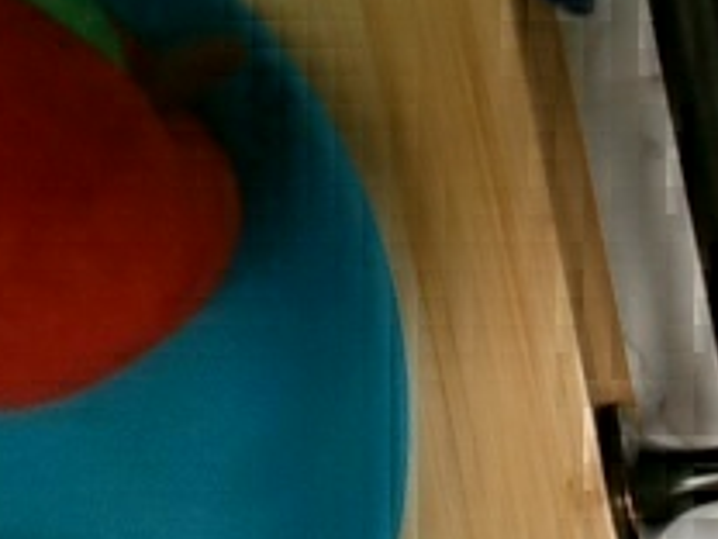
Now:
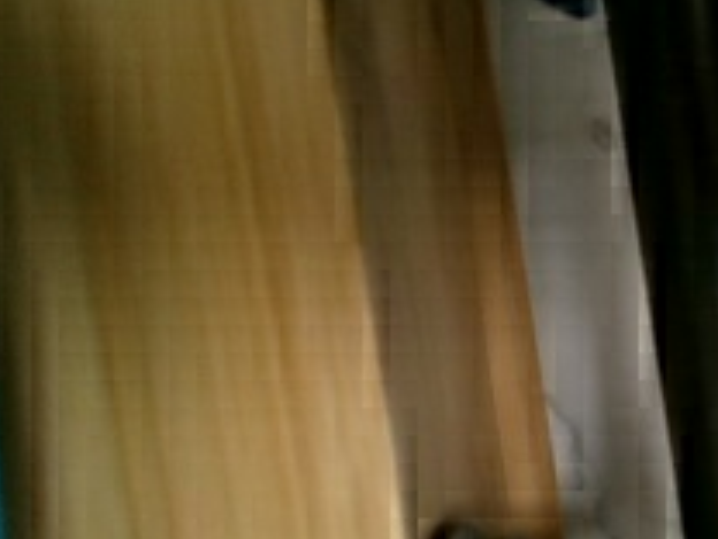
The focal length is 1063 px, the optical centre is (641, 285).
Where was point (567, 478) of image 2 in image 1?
[639, 390]
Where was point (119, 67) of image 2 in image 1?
[422, 135]
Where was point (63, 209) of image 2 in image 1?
[397, 210]
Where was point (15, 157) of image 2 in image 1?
[370, 185]
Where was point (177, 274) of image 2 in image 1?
[458, 241]
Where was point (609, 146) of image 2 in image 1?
[658, 158]
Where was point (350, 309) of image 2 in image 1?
[547, 254]
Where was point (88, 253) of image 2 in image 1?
[411, 233]
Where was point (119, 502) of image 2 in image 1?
[434, 360]
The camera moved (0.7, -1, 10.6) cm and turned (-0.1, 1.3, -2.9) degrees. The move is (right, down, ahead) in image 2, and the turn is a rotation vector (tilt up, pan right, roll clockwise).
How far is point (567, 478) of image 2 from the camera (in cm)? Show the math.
In image 1: (639, 390)
Lens distortion: small
Without the rotation = (639, 390) rotated by (0.1, -1.3, 2.9) degrees = (610, 387)
Disparity in y = 387 − 478 = -91 px
Pixels from centre = 387 − 285 = 102 px
Depth = (focal length × move down − pixels from centre × move ahead) ÷ disparity = (1063 × (-1) − 102 × 10.6) ÷ (-91) = (-1063 − 1081.2) ÷ (-91) = -2144.2 ÷ (-91) = 23.6 cm
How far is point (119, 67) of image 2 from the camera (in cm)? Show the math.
In image 1: (422, 135)
Lens distortion: small
Without the rotation = (422, 135) rotated by (0.1, -1.3, 2.9) degrees = (405, 121)
Disparity in x = 405 − 119 = 286 px
Pixels from centre = 405 − 641 = -236 px
Depth = (focal length × move right − pixels from centre × move ahead) ÷ disparity = (1063 × 0.7 − (-236) × 10.6) ÷ 286 = (744.1 − (-2501.6)) ÷ 286 = 3245.7 ÷ 286 = 11.3 cm
